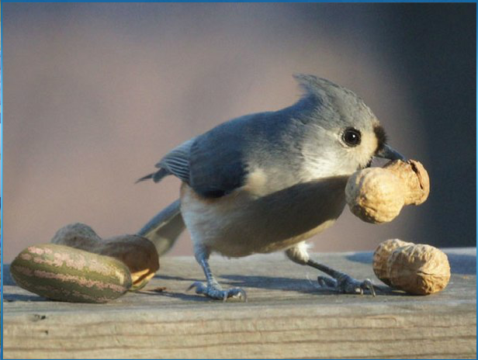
<question>Measured side to side, is the bird at 269,183 larger than 0.04 m?</question>
<answer>Yep.</answer>
<question>How wide is the striped green pod, so I know how far to open the claw?</question>
<answer>0.017 m.</answer>
<question>Determine the physical width of the shelled peanut at 386,190.</question>
<answer>0.016 m.</answer>
<question>Tell me how long the nut on wooden surface at 116,249 is, end to end.</question>
<answer>0.036 m.</answer>
<question>In the real world, how long is the striped green pod?</question>
<answer>0.038 m.</answer>
